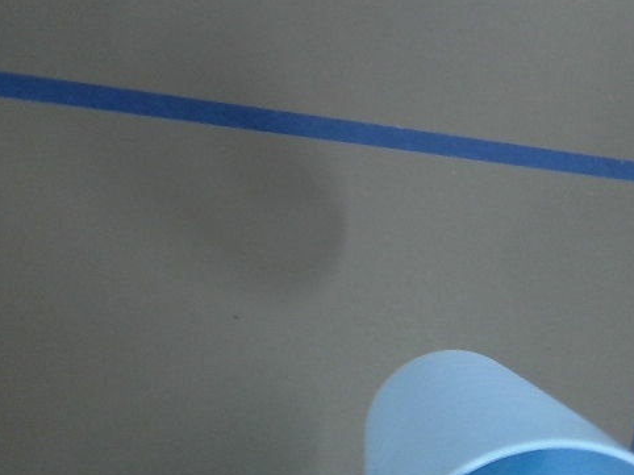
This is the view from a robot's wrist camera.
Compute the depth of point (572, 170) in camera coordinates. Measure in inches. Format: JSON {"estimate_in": 11.8}
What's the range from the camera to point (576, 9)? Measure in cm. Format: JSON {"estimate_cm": 28.3}
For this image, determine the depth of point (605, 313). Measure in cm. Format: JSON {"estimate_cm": 32.0}
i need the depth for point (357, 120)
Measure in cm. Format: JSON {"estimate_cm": 27.5}
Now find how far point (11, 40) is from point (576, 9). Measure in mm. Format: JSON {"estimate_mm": 249}
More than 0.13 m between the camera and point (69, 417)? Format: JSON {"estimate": true}
